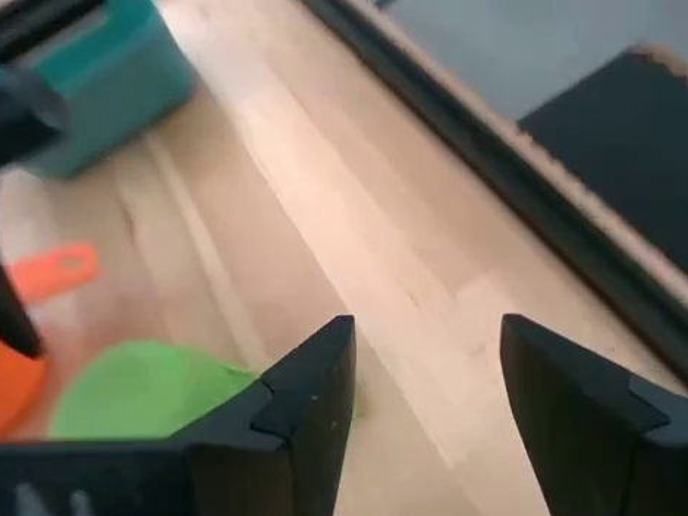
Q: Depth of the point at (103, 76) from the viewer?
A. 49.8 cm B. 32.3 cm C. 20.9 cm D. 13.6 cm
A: B.
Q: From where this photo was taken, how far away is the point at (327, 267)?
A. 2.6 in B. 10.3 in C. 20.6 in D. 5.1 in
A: B.
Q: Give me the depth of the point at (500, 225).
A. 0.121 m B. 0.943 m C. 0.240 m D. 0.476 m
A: C.
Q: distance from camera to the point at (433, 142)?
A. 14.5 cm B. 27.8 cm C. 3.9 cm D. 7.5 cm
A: B.
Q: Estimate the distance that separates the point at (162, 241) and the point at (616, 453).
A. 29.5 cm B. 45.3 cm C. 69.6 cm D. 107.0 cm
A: A.
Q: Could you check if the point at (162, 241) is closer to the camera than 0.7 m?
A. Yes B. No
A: A.
